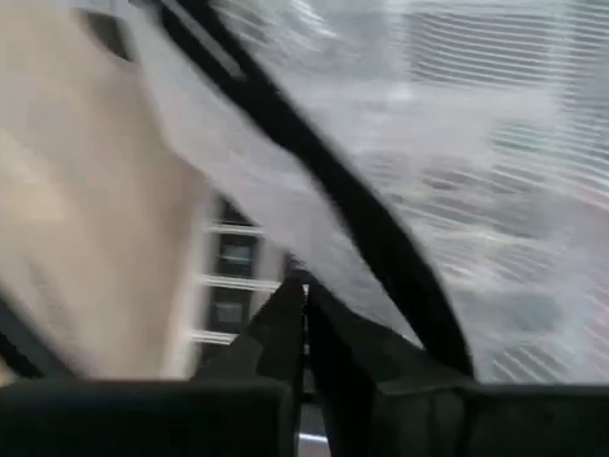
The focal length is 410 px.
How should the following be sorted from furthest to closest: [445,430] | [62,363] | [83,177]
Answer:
1. [83,177]
2. [62,363]
3. [445,430]

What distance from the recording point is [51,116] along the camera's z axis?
0.157 meters

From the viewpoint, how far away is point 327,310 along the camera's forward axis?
84mm

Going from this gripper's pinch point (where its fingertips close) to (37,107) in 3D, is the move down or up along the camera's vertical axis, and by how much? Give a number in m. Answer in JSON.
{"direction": "up", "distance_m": 0.068}

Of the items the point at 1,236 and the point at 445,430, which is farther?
the point at 1,236

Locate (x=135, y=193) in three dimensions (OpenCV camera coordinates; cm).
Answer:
(-6.5, -1.3, 15.3)

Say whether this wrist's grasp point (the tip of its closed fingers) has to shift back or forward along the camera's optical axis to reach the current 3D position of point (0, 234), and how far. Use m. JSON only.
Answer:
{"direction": "forward", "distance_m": 0.024}

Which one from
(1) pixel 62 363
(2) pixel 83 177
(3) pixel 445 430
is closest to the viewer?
(3) pixel 445 430

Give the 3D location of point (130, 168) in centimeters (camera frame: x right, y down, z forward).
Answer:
(-6.9, -2.4, 15.7)

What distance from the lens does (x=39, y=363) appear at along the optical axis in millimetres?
120

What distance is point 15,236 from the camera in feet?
0.441

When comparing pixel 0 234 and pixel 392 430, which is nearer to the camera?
pixel 392 430

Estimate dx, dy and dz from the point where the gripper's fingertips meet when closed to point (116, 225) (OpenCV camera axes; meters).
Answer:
(-0.070, -0.020, 0.037)

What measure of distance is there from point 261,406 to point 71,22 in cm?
21.0

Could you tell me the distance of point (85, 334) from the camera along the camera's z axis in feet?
0.427

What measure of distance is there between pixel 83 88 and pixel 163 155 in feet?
0.155

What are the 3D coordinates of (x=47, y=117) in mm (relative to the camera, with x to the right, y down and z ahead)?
(-104, -45, 157)

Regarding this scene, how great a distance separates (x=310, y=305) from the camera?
8.9 cm

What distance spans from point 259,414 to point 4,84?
0.622 ft

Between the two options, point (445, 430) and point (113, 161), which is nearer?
point (445, 430)

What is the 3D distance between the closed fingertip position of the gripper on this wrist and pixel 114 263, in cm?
7.6

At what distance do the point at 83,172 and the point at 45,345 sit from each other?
0.065 m

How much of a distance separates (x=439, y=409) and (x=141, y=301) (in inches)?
4.74

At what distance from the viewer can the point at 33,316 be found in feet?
0.415

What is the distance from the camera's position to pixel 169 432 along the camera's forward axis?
0.111 feet

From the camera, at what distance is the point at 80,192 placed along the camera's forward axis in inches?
5.77
